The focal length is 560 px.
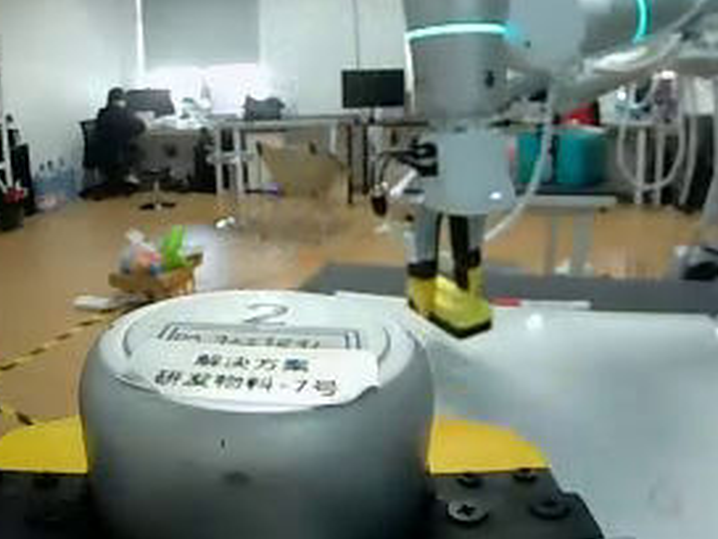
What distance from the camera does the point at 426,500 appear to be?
83 millimetres

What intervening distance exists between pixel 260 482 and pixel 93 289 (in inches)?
127.02

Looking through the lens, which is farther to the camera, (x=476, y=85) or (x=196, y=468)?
(x=476, y=85)

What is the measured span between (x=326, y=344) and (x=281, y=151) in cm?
378.5

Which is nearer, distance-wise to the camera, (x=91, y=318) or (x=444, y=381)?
(x=444, y=381)

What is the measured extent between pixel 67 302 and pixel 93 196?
292.6 centimetres

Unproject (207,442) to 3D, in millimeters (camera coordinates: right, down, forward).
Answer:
(-18, 22, 64)

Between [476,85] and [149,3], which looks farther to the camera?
[149,3]

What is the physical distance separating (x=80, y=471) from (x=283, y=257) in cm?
351.3

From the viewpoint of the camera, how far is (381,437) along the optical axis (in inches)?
2.84

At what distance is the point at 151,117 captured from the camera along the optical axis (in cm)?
529.9

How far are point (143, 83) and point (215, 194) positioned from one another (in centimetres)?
149.4

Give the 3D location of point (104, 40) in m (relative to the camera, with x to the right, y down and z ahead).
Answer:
(-2.614, -2.337, 4.999)

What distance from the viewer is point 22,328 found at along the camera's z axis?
236.3cm

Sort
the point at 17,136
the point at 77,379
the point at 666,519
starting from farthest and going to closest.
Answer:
the point at 17,136 → the point at 77,379 → the point at 666,519

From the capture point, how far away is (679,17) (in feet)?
2.005

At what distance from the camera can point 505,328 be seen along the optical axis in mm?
699

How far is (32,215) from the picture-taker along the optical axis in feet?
14.856

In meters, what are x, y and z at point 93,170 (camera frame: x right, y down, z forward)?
(-2.766, -0.992, 5.317)

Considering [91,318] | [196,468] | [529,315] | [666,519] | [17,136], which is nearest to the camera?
[196,468]

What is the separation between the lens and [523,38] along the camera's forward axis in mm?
506

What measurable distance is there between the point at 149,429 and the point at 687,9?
31.81 inches

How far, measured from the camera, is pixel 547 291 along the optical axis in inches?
31.68
